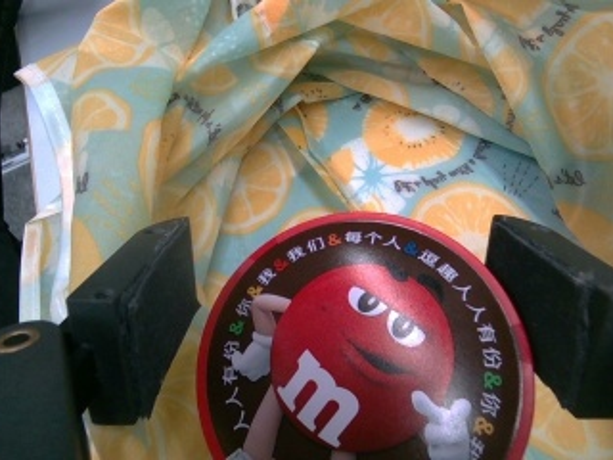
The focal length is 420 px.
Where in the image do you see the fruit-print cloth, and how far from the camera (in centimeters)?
(504,106), 16.5 centimeters

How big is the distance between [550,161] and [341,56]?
10.1cm

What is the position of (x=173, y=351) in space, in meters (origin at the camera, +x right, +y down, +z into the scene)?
(-0.027, 0.025, 0.085)

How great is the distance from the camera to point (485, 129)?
0.174 m

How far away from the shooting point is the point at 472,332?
2.79 inches

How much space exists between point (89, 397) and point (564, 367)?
78mm

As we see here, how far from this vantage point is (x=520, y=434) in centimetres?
6.4

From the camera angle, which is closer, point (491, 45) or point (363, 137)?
point (491, 45)

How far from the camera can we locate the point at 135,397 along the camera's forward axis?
0.070 metres

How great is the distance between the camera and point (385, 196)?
0.179m

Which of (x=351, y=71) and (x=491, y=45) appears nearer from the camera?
(x=491, y=45)

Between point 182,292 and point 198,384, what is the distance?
0.080 feet

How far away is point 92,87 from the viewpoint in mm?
126

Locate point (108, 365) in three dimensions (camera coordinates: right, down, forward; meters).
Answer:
(-0.032, 0.022, 0.068)

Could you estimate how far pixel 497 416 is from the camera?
0.069 metres

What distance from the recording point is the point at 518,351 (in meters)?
0.066

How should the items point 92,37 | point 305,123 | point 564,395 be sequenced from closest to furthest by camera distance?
point 564,395
point 92,37
point 305,123

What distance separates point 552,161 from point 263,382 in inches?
5.44
